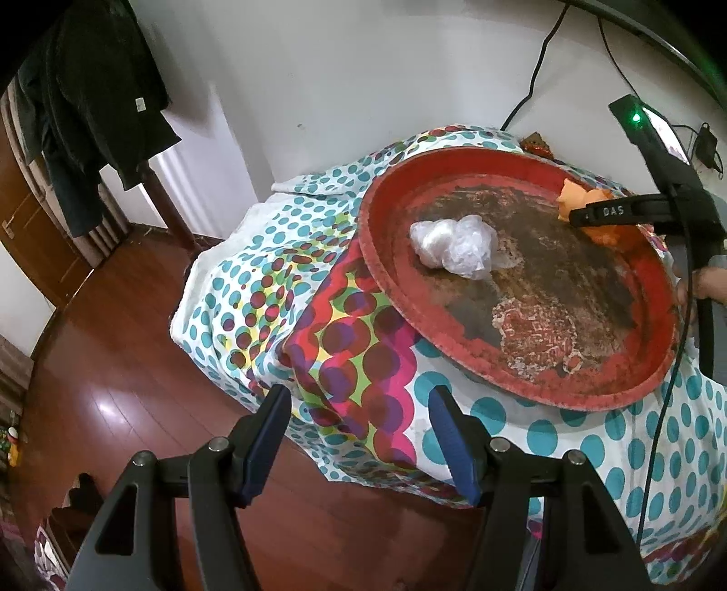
camera to the point at column 321, row 533 distance pls
In inches, please.
22 inches
camera to the point at column 540, row 252 distance pls
In inches, please.
9 inches
camera to the point at column 385, row 119 distance pls
In inches, please.
18 inches
camera to the point at column 328, row 243 distance pls
In inches, please.
16 inches
camera to the point at column 218, row 187 distance pls
In inches, please.
34 inches
